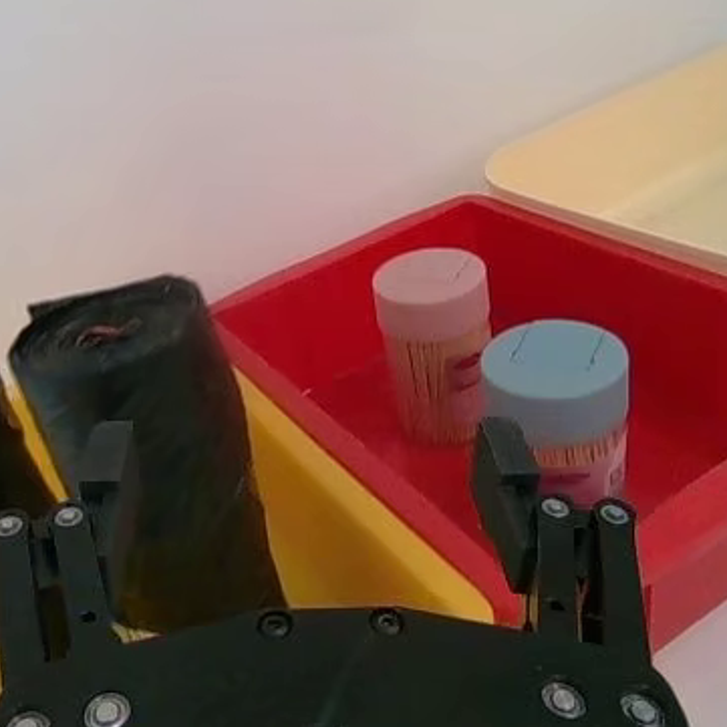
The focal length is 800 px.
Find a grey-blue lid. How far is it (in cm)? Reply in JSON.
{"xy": [556, 373], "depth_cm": 26.1}
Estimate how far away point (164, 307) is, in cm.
19.8
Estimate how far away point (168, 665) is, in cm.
11.5
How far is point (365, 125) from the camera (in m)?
0.488
